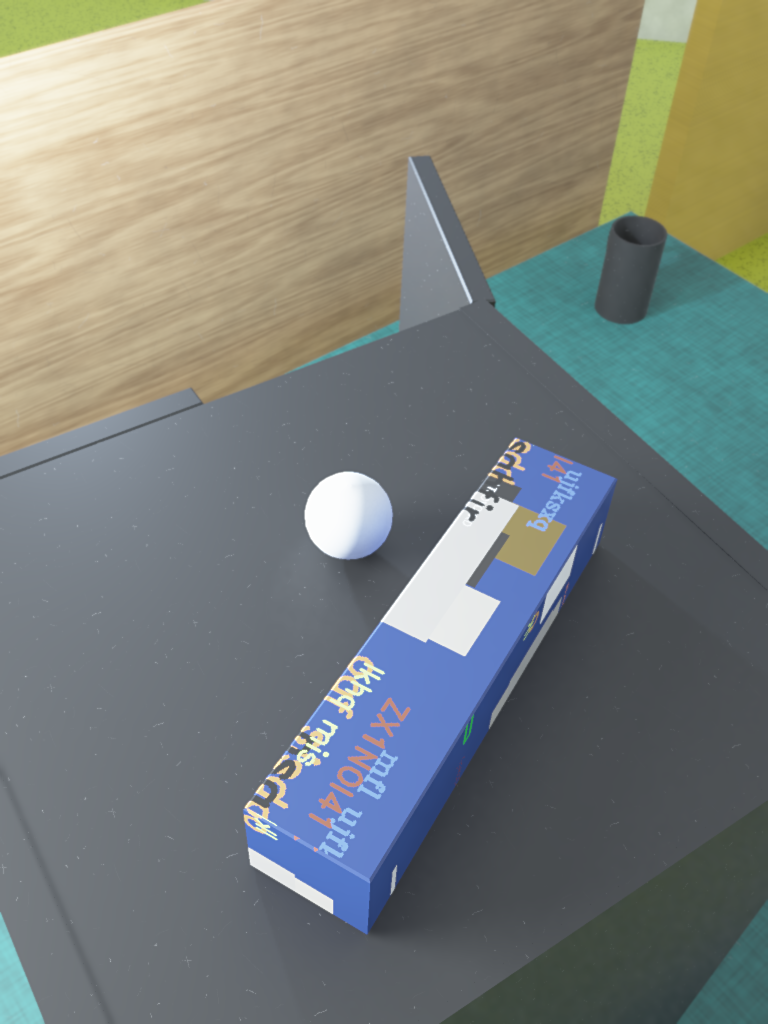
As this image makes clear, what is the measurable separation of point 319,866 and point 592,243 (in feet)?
4.210

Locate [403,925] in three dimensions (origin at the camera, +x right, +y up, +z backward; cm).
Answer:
(0.6, -13.2, -34.1)

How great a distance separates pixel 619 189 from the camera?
3037mm

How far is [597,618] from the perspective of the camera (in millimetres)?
427

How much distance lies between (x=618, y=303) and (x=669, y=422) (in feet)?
0.625

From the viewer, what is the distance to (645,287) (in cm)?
131.5

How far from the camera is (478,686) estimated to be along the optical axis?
35.6cm

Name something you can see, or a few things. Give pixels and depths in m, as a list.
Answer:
- mug [630,269]: 1.292 m
- box [426,687]: 0.355 m

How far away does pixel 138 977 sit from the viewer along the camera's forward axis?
328mm

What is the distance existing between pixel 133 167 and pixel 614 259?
0.586 m

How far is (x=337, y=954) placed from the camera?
335 mm

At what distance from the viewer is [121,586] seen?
430mm

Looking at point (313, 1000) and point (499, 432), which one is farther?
point (499, 432)

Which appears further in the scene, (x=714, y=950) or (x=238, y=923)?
(x=714, y=950)

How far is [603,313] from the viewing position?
135.5cm

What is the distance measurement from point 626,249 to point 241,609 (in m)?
0.985

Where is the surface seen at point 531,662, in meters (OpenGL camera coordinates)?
(0.057, -0.058, -0.412)

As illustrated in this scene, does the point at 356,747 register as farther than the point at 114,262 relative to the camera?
No
